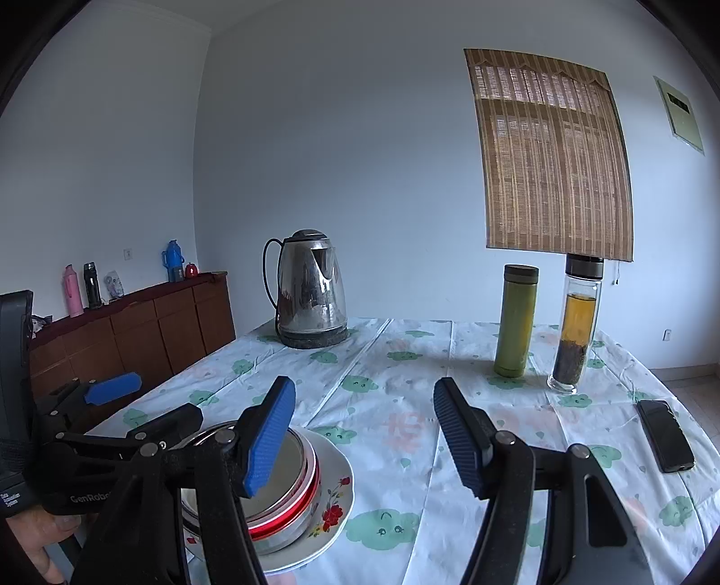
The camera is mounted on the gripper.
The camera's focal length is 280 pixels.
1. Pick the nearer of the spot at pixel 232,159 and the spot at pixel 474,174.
The spot at pixel 474,174 is closest.
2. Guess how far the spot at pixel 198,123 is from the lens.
I'd say 201 centimetres.
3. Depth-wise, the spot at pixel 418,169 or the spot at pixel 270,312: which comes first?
The spot at pixel 418,169, by the look of it.
